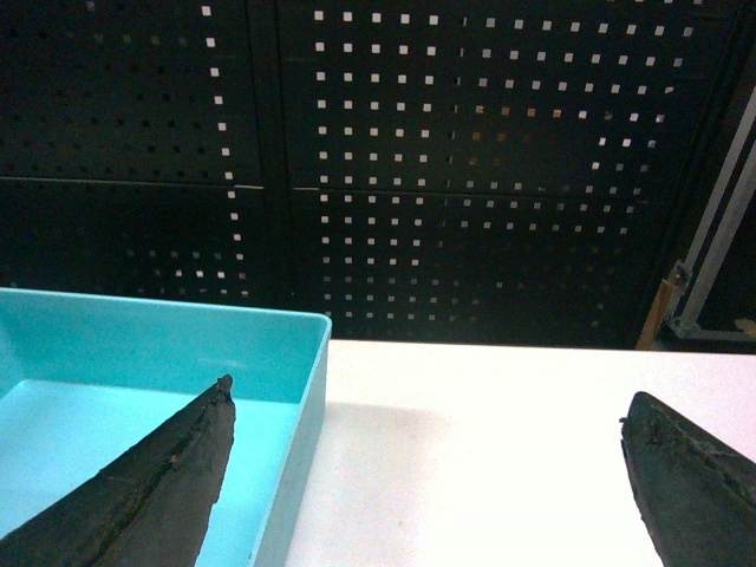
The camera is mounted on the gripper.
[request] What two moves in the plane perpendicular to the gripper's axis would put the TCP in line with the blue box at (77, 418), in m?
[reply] Left: 0.292 m, down: 0.240 m.
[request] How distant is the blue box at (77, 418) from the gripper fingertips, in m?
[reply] Approx. 0.441 m.
